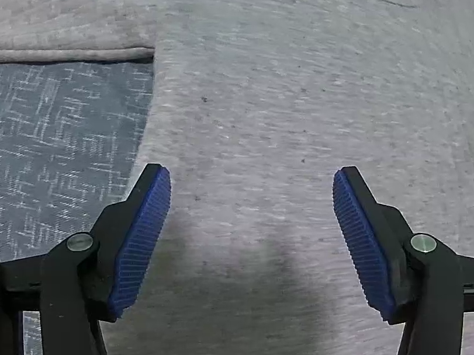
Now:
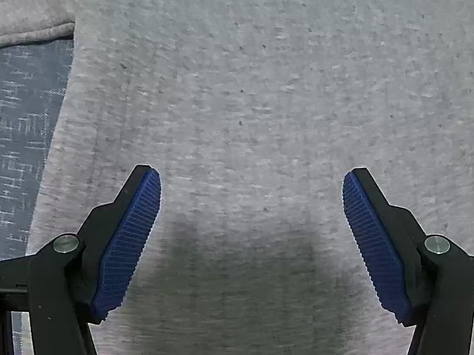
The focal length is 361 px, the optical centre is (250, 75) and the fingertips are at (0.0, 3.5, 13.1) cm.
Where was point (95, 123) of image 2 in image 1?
[179, 153]
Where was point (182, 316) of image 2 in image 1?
[243, 335]
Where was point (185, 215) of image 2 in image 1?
[251, 243]
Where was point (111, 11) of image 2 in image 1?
[191, 43]
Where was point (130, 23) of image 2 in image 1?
[209, 57]
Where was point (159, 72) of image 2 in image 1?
[234, 107]
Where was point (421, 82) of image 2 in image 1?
[451, 132]
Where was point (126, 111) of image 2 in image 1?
[204, 143]
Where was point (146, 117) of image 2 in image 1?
[220, 149]
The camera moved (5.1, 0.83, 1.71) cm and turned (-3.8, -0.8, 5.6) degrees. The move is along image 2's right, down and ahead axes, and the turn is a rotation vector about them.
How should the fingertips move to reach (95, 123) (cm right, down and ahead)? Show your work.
In image 1: (179, 153)
Lens distortion: too large to triangulate
Depth by eye ≈ 18.5 cm
Right of the camera ≈ -8.6 cm
Down from the camera ≈ 2.6 cm
Offset = (right, down, depth) - fingertips = (-8.6, 2.6, 18.5) - (0.0, 3.5, 13.1) = (-8.6, -0.9, 5.4) cm
Between the fingers? no
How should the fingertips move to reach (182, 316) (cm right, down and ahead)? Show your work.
In image 1: (243, 335)
Lens distortion: too large to triangulate
Depth by eye ≈ 16.4 cm
Right of the camera ≈ -3.8 cm
Down from the camera ≈ 13.3 cm
Offset = (right, down, depth) - fingertips = (-3.8, 13.3, 16.4) - (0.0, 3.5, 13.1) = (-3.8, 9.8, 3.3) cm
Between the fingers? no
